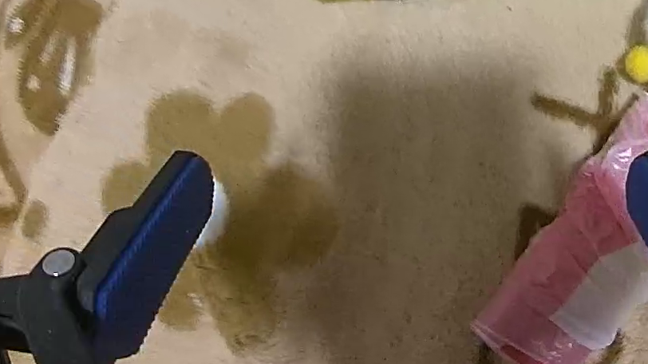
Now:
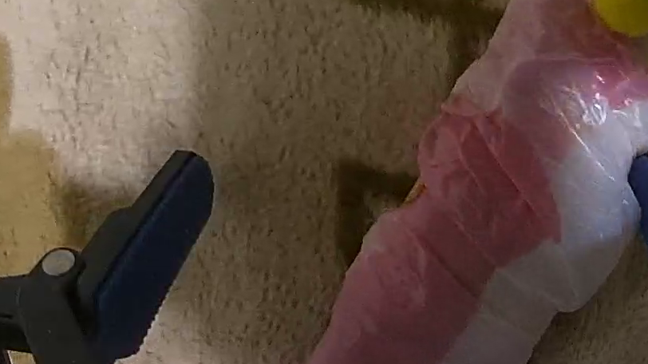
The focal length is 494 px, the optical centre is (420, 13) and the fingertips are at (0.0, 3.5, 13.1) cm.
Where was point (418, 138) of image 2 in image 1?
[566, 190]
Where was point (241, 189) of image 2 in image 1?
[456, 216]
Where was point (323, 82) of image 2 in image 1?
[516, 156]
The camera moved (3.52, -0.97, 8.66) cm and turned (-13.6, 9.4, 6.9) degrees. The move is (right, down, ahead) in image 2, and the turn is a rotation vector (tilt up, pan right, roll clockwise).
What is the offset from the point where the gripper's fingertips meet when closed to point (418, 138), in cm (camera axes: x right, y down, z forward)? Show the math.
In image 1: (566, 190)
Lens distortion: too large to triangulate
Depth by eye ~ 11.9 cm
Right of the camera = (x - centre x) * depth / focal length = (418 - 420) * 11.9 / 494 = 0.0 cm
Down from the camera = (y - centre y) * depth / focal length = (138 - 13) * 11.9 / 494 = 3.0 cm
Offset = (right, down, depth) - fingertips = (0.0, 3.0, 11.9) - (0.0, 3.5, 13.1) = (0.0, -0.5, -1.2) cm
Would the fingertips close on that exact spot? yes
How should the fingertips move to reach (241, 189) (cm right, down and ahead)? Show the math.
In image 1: (456, 216)
Lens distortion: too large to triangulate
Depth by eye ~ 11.4 cm
Right of the camera ~ -4.6 cm
Down from the camera ~ 4.5 cm
Offset = (right, down, depth) - fingertips = (-4.6, 4.5, 11.4) - (0.0, 3.5, 13.1) = (-4.6, 1.0, -1.7) cm
Would the fingertips close on that exact spot? maybe
